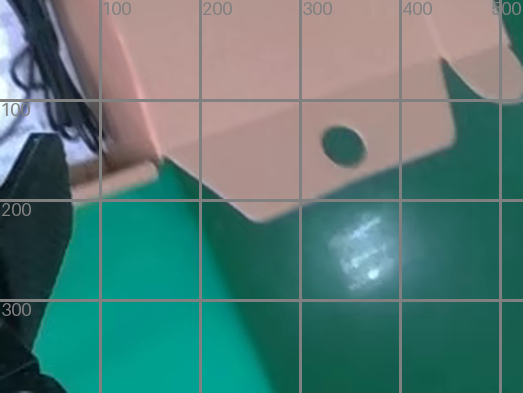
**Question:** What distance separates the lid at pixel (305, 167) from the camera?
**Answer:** 15.9 inches

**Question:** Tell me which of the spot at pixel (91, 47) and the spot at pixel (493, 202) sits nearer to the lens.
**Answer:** the spot at pixel (91, 47)

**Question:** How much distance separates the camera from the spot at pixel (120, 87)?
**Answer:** 14.9 inches

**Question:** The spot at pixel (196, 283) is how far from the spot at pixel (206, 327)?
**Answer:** 0.9 inches

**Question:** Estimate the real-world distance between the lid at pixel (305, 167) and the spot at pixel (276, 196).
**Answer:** 0.9 inches

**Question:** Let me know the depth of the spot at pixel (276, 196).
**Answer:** 15.5 inches

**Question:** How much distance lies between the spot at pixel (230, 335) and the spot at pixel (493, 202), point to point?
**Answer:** 8.1 inches

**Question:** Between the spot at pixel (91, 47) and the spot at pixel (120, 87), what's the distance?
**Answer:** 1.1 inches

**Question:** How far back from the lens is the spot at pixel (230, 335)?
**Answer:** 16.6 inches

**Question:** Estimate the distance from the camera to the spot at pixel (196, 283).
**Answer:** 16.5 inches

